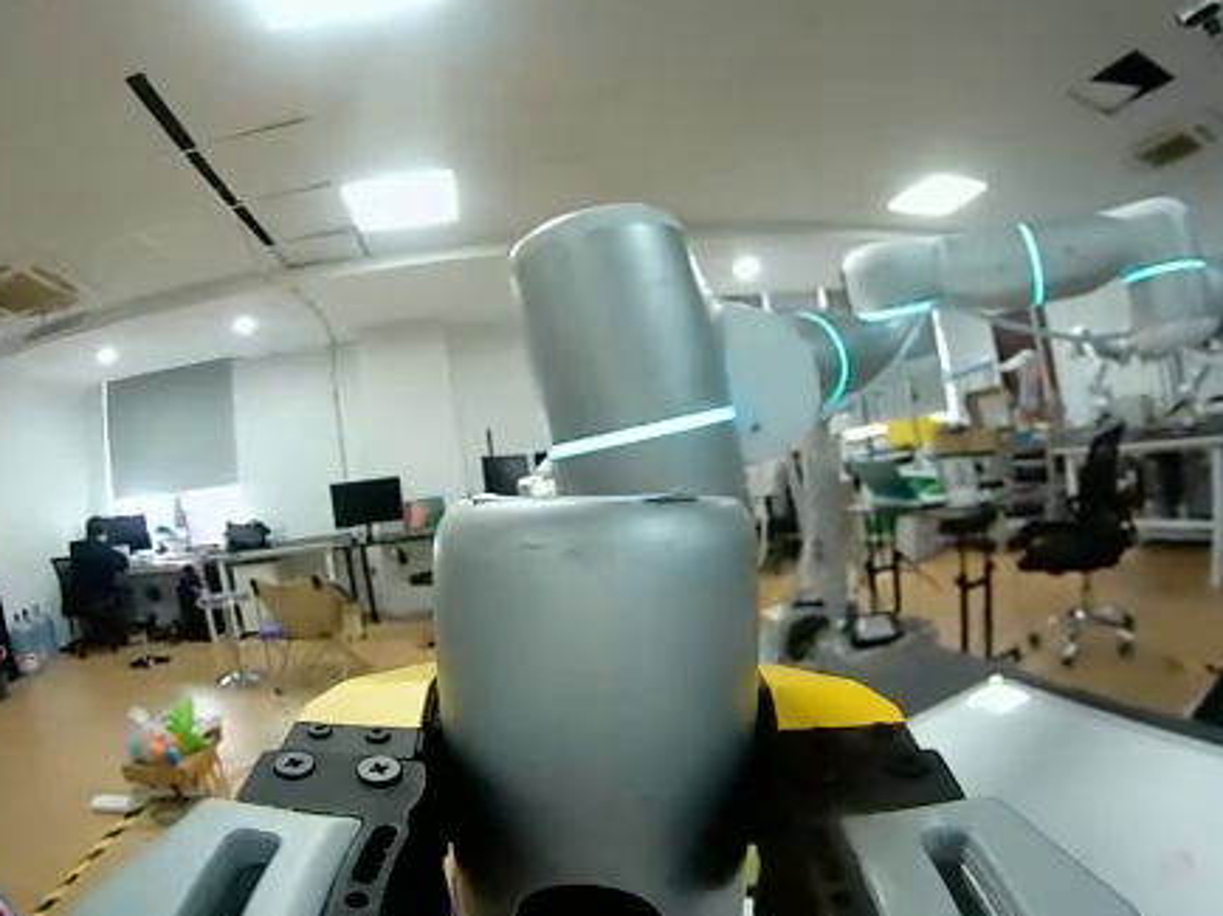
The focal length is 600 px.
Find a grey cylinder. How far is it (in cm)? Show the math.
Location: (626, 353)
Edge pixels: (536, 378), (716, 342)
Size in the image = sqrt((716 - 536)^2 + (378 - 342)^2) = 184 px
Actual size ≈ 8.8 cm
Distance from the camera = focal length * actual size / size in the image = 600 * 8.8 / 184 = 28.7 cm
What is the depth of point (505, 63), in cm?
202.1
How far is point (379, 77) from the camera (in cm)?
191.6
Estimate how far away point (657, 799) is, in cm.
7.0
